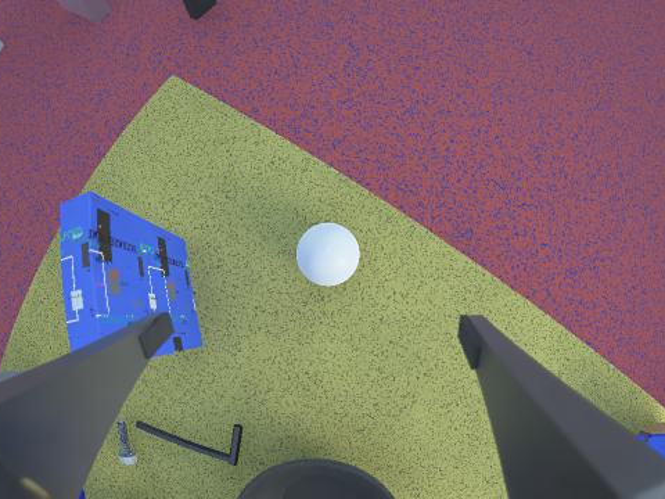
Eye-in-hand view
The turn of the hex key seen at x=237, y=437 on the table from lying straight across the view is 12°.
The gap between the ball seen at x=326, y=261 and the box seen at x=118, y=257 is 8.2 centimeters.
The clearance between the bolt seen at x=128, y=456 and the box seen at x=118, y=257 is 7.8 centimeters.
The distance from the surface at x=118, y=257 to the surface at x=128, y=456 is 17.3 centimeters.
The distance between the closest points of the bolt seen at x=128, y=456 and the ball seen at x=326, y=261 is 18.5 centimeters.
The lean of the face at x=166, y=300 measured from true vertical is 0°.
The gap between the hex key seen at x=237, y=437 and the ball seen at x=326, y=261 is 11.5 centimeters.
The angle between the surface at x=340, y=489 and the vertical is 88°.
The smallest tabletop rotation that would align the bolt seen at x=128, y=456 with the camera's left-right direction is 87°.
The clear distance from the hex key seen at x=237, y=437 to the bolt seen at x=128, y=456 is 0.9 centimeters.
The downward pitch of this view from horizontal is 80°.
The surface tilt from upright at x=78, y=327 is 90°.
